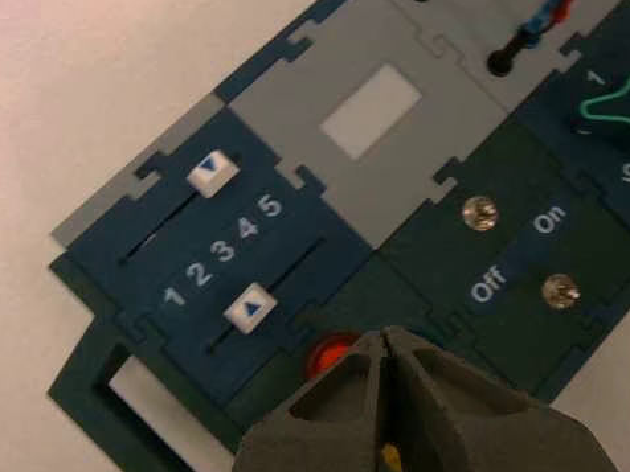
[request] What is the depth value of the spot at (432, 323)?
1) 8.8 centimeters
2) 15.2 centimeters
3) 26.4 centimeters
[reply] 3) 26.4 centimeters
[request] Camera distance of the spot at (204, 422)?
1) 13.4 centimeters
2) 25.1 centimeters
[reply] 2) 25.1 centimeters
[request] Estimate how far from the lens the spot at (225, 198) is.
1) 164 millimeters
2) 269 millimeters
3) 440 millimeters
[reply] 2) 269 millimeters
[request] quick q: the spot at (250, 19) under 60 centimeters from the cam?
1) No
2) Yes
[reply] 2) Yes
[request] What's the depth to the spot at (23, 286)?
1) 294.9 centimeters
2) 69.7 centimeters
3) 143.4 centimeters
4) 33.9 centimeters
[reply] 4) 33.9 centimeters
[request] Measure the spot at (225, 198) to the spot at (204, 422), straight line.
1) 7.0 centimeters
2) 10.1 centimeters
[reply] 2) 10.1 centimeters
